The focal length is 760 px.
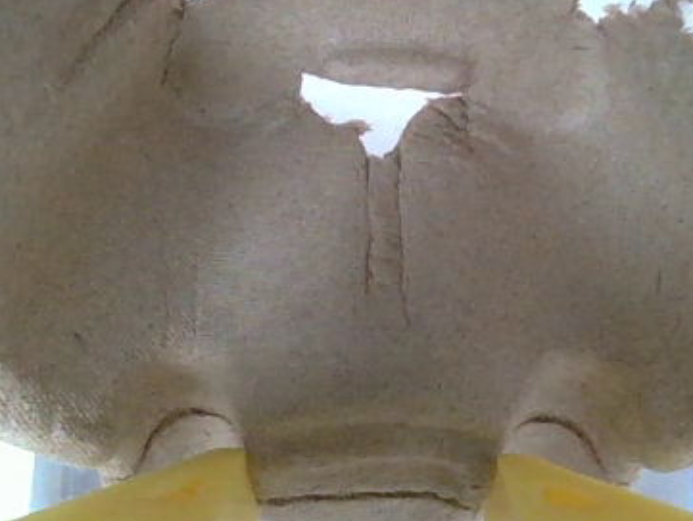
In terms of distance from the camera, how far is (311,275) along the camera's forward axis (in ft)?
0.31

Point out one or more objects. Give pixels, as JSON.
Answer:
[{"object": "pulp carrier", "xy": [367, 172]}]

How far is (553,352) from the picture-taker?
95 mm

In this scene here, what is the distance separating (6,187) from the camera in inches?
2.98

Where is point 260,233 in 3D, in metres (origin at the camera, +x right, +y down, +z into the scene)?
(-0.011, -0.004, 0.096)

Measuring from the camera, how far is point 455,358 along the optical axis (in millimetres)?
93

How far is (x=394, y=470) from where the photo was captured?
87mm

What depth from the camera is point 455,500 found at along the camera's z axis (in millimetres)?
88

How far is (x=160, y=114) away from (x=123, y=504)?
4.5 centimetres

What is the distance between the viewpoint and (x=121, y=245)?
91 millimetres

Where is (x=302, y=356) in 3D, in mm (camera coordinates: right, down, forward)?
(-5, 11, 92)

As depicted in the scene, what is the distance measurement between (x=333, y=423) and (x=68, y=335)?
0.03 metres

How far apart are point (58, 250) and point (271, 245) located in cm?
2.5

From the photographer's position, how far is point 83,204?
0.286ft
